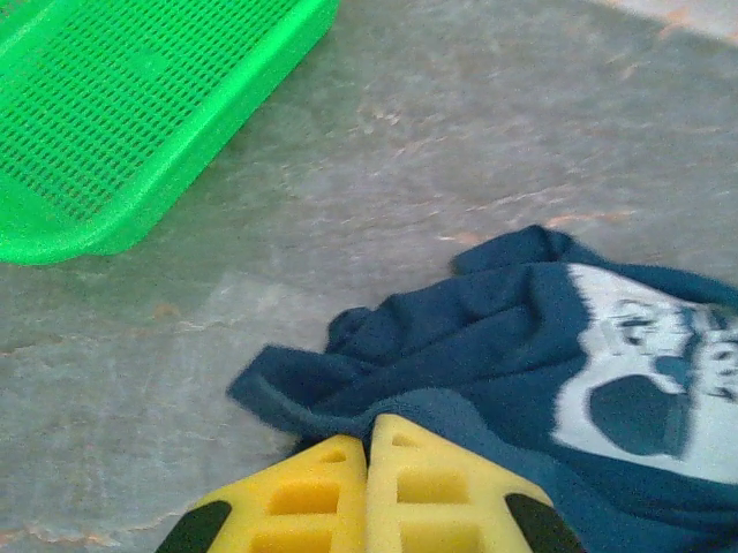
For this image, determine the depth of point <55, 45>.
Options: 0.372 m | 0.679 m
0.372 m
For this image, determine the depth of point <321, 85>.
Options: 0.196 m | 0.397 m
0.397 m
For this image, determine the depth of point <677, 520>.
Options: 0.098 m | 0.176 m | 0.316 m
0.316 m
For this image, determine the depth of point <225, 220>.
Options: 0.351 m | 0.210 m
0.351 m
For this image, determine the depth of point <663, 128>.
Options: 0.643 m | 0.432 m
0.432 m
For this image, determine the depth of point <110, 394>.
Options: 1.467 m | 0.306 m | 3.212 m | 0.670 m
0.306 m
